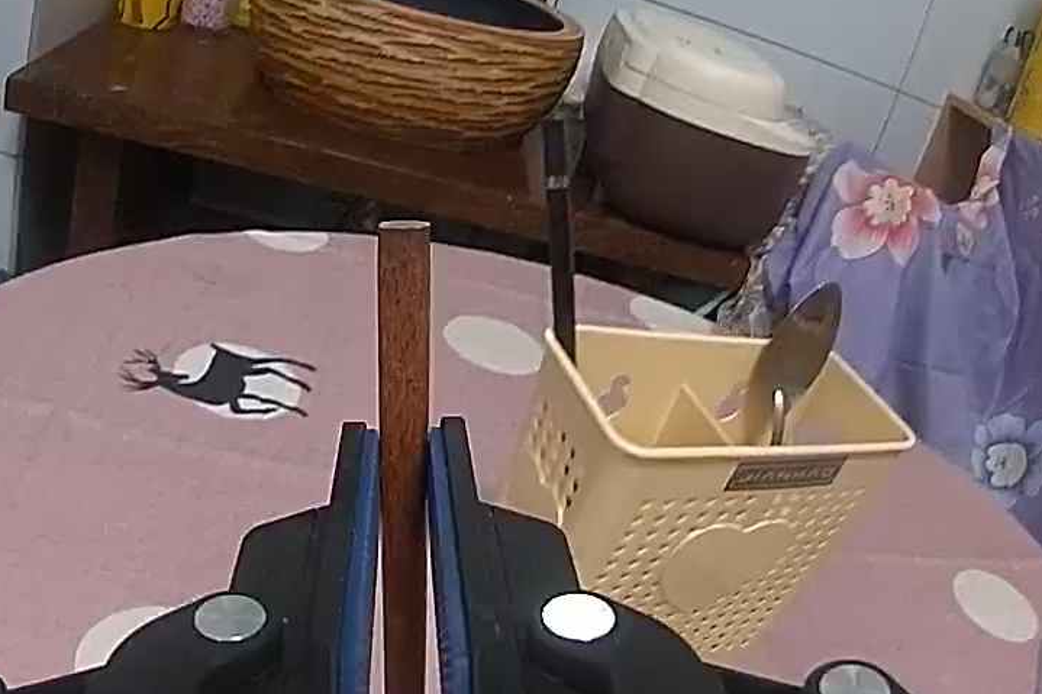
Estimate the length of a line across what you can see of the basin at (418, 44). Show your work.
True size ≈ 34.9 cm
Edge pixels: (248, 11), (564, 92)
Apparent size = √((564 − 248)² + (92 − 11)²) = 326 px
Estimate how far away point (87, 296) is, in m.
0.516
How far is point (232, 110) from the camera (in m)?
0.879
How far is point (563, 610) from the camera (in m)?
0.079
